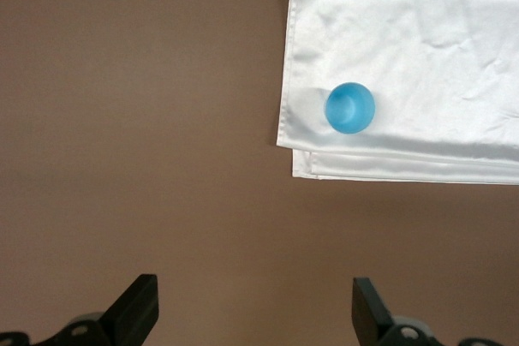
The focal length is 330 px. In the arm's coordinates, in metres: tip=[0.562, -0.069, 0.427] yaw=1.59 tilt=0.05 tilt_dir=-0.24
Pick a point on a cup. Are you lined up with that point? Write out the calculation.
Cup: at (349, 108)
Spot straight below the gripper: (274, 168)
Error right in the image ≈ 0.114 m
Error up in the image ≈ 0.099 m
Image right, in the arm's axes = (cos(yaw), sin(yaw)) = (cos(1.59), sin(1.59)) = (-0.019, 1.000)
Image up, in the arm's axes = (-sin(yaw), cos(yaw)) = (-1.000, -0.019)
Move = error right * image right + error up * image up = 0.114 * (-0.019, 1.000) + 0.099 * (-1.000, -0.019) = (-0.101, 0.112) m
Target = tip + move = (0.562, -0.069) + (-0.101, 0.112) = (0.461, 0.043) m
Distance to move = sqrt((-0.101)^2 + 0.112^2) = 0.151 m
Lined up (within 0.02 m)? 0.151 >= 0.02, so no
